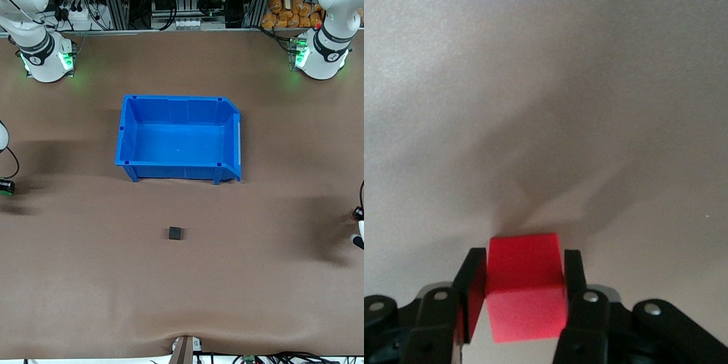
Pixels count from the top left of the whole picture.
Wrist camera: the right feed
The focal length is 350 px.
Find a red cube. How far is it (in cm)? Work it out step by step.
Position in the image: (523, 287)
Endpoints: (520, 236), (530, 339)
Span in the image = √((530 − 520)² + (339 − 236)²) = 103 px
Actual span ≈ 4.7 cm
Depth = focal length × actual span / span in the image = 350 × 4.7 / 103 = 16.0 cm
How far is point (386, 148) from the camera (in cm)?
15.5
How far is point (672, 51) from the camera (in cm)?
14.4
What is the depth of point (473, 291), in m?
0.134
